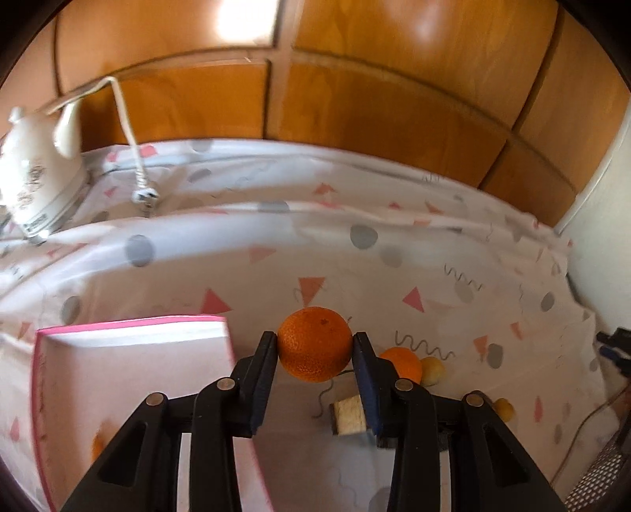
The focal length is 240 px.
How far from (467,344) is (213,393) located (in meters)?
0.239

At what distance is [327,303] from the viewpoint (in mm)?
206

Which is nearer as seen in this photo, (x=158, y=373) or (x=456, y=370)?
(x=158, y=373)

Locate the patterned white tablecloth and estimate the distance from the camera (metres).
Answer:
(276, 251), 0.224 metres

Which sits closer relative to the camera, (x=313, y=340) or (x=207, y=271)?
(x=313, y=340)

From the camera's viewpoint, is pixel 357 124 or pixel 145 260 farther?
pixel 357 124

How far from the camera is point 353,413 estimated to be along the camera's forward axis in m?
0.131

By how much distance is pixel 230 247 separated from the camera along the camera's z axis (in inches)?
8.40

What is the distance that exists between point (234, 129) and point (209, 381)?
310 mm

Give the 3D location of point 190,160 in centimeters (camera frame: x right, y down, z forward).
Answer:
(-17.0, -15.8, 27.6)

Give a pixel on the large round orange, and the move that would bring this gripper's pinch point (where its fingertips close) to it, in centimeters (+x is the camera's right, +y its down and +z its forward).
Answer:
(314, 345), offset (0.1, -0.2, -2.1)

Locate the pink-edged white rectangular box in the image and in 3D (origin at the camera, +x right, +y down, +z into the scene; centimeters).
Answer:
[130, 377], at (-13.5, 7.6, 12.9)

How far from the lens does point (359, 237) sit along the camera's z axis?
0.244m

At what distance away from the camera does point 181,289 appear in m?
0.183

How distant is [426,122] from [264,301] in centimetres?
32.7

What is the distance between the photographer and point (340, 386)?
0.167m

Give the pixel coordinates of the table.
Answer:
(394, 244)

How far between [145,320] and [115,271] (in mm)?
89

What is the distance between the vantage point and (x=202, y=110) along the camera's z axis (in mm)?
247

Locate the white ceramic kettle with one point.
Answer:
[33,177]

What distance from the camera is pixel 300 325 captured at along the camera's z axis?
0.114 meters

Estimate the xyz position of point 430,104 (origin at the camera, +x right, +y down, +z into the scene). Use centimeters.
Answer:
(16.4, -23.9, 24.9)
